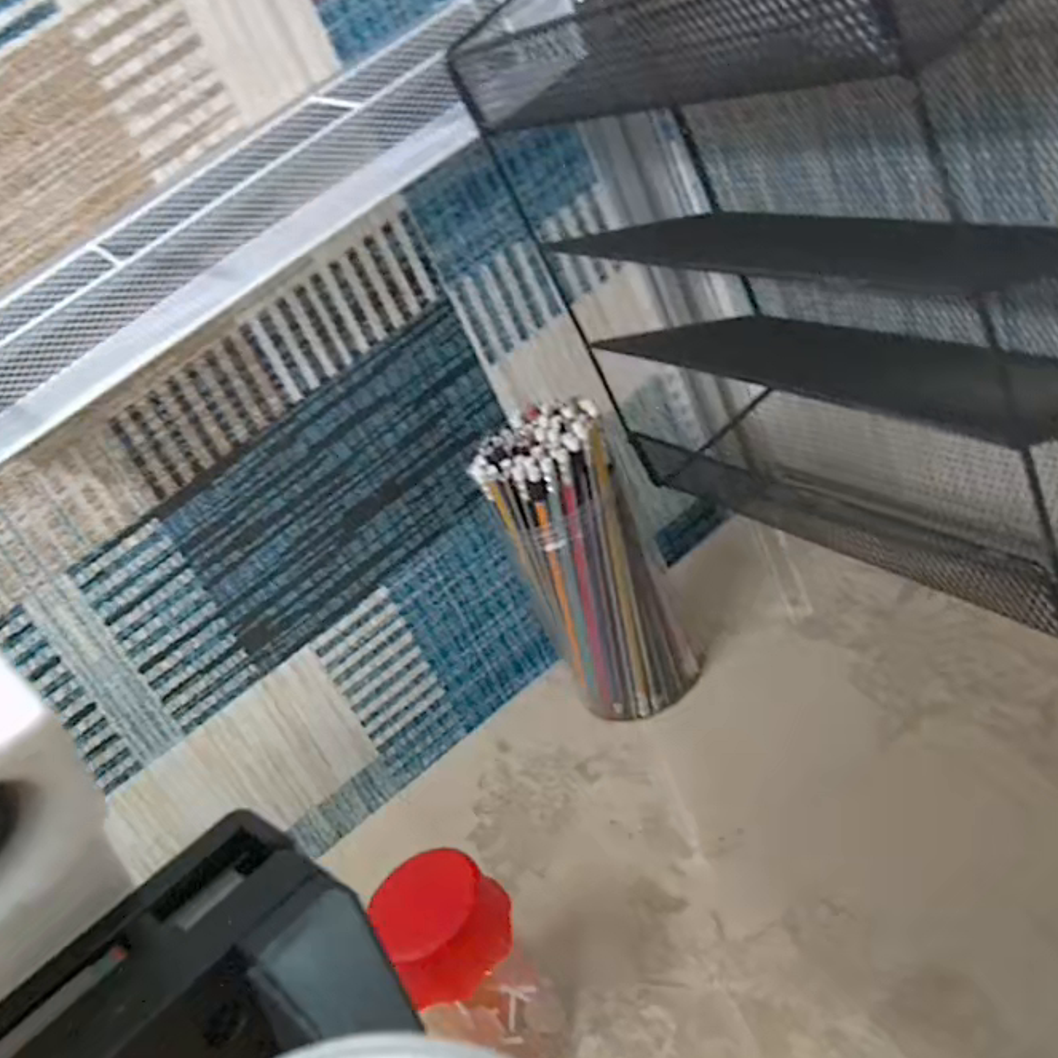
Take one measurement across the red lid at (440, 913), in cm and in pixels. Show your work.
Actual size ≈ 6.6 cm
Edges: (412, 859), (478, 985)
Apparent size = √((478 - 412)² + (985 - 859)²) = 142 px
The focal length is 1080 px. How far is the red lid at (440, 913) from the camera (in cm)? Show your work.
Distance from the camera = focal length × actual size / apparent size = 1080 × 6.6 / 142 = 50.2 cm
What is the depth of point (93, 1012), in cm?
16.5
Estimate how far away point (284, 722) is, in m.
0.814
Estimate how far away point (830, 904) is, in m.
0.534
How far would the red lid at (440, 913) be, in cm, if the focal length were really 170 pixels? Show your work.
Distance from the camera = focal length × actual size / apparent size = 170 × 6.6 / 142 = 7.9 cm
